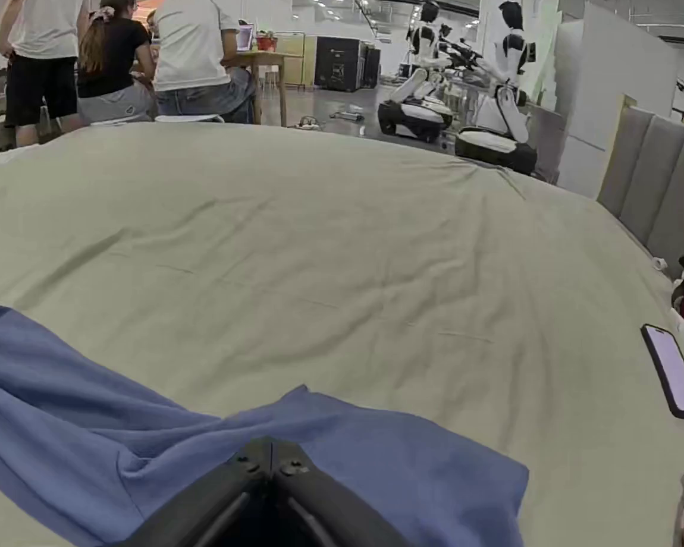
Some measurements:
Need depth of pixel <75, 135> from the camera.
Options: 935 mm | 525 mm
935 mm
Pixel <42, 257> is how far from the camera?
Options: 317 mm | 485 mm | 741 mm | 208 mm
317 mm
I'd like to know how much farther pixel <346, 50> is than pixel <29, 285> from where the camera is.
Options: 10339 mm | 2152 mm | 3631 mm | 6127 mm
6127 mm
Compare the depth of pixel <182, 153> and pixel <251, 84>; which is closer to the camera?
Options: pixel <182, 153> | pixel <251, 84>
pixel <182, 153>
Range to pixel <288, 364>?
Options: 547 mm | 262 mm | 1142 mm
262 mm
If you measured straight from pixel <42, 257> to pixel <75, 135> with a ruler, what would you get?
Options: 647 mm | 417 mm | 1003 mm | 1556 mm
1003 mm
